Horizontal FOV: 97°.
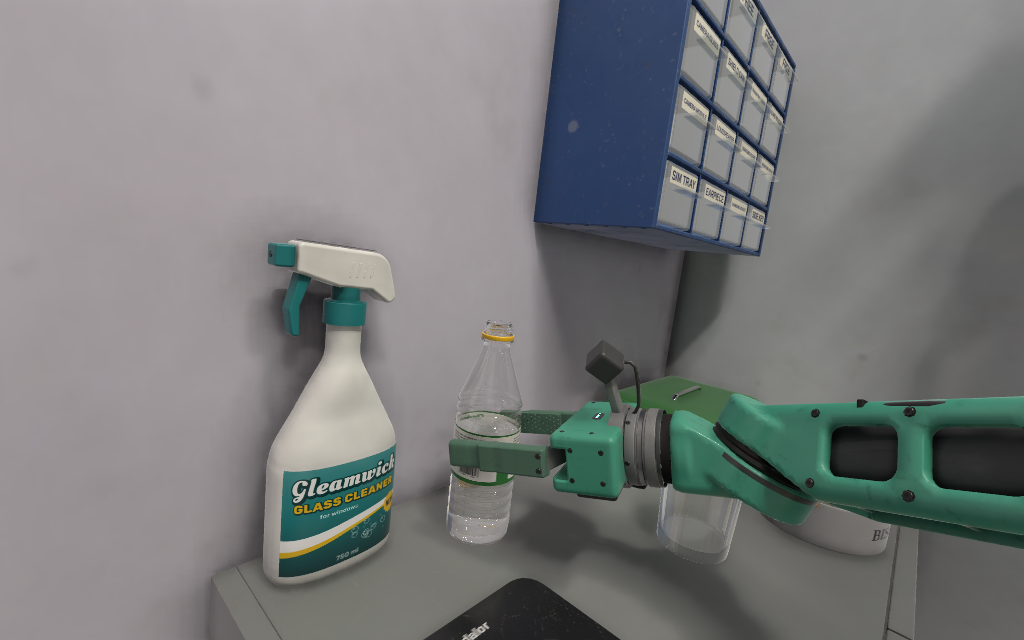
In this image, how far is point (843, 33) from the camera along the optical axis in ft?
2.429

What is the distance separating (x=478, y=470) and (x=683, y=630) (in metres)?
0.207

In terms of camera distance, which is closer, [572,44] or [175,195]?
[175,195]

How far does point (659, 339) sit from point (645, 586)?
1.861ft

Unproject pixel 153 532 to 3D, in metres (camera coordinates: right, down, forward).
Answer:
(-0.258, 0.153, 0.329)

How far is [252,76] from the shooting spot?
1.060ft

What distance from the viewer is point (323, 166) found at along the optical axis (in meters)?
0.370

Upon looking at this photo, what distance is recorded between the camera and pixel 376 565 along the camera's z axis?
396mm

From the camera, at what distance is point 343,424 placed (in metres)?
0.364

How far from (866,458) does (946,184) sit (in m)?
0.650

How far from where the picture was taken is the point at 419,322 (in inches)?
18.46

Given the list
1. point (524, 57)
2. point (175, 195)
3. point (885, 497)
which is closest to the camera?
point (885, 497)

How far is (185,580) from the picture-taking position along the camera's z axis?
350 millimetres

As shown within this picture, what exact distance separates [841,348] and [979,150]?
0.326 metres

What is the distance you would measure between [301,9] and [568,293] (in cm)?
43.8

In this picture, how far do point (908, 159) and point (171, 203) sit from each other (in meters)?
0.926

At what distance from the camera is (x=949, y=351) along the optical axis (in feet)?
2.191

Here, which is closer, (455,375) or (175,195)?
(175,195)

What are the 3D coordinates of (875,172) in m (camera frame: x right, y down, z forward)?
(0.570, -0.231, 0.718)

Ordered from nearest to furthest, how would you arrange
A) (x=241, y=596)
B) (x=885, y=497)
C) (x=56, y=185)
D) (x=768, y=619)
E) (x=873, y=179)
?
1. (x=885, y=497)
2. (x=56, y=185)
3. (x=241, y=596)
4. (x=768, y=619)
5. (x=873, y=179)

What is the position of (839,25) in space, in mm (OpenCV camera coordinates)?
(532, -478, 743)

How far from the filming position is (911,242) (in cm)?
69.2
